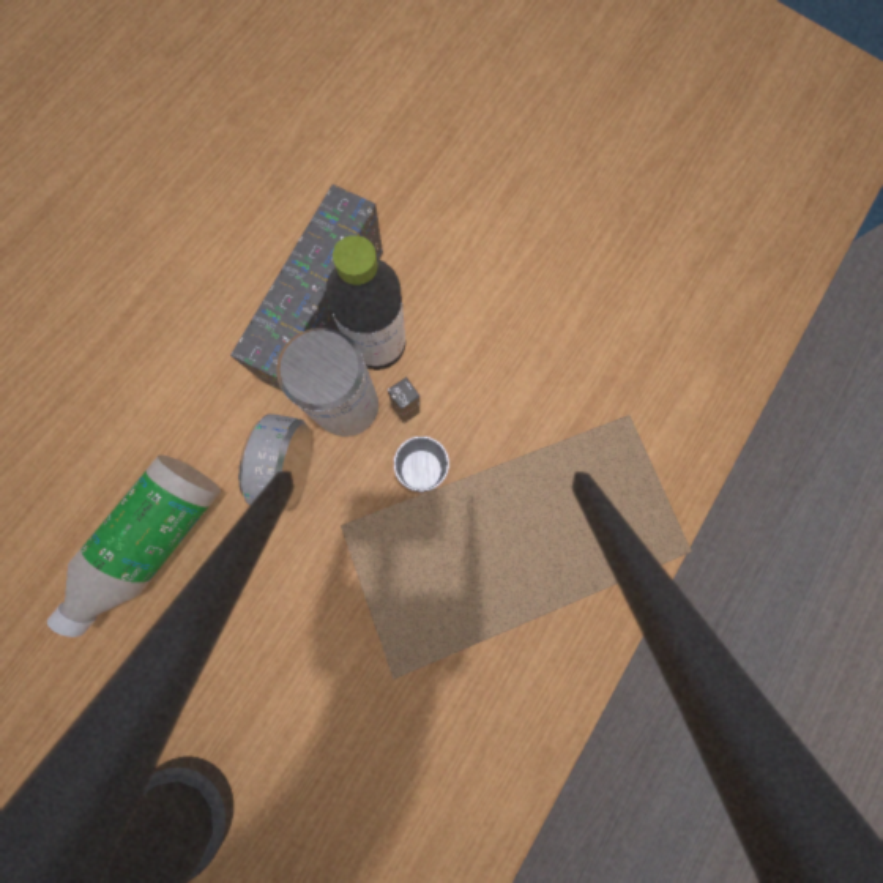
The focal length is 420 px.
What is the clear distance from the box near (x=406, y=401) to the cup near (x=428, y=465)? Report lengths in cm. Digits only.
2.7
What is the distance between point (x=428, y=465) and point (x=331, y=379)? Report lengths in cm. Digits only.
15.1
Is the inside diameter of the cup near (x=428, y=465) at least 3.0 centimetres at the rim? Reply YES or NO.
YES
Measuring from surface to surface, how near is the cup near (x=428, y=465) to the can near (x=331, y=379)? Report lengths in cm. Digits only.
4.5
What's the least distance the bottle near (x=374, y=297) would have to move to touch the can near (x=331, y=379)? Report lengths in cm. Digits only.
1.2
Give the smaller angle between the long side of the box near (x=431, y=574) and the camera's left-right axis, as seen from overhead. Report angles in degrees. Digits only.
21
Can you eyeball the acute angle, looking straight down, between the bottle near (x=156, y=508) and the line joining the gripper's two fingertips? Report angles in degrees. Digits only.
55
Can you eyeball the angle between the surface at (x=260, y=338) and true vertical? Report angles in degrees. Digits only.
90
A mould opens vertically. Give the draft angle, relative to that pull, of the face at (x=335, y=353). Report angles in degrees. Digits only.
90
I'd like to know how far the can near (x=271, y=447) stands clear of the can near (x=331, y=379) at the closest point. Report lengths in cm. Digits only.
0.7
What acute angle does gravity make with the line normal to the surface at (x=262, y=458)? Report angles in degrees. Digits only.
1
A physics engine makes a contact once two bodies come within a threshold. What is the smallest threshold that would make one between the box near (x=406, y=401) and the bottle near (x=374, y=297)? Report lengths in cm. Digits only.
3.8
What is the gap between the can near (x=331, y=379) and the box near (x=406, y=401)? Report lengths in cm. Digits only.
1.4
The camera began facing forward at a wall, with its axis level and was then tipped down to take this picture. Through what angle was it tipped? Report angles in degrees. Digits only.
80
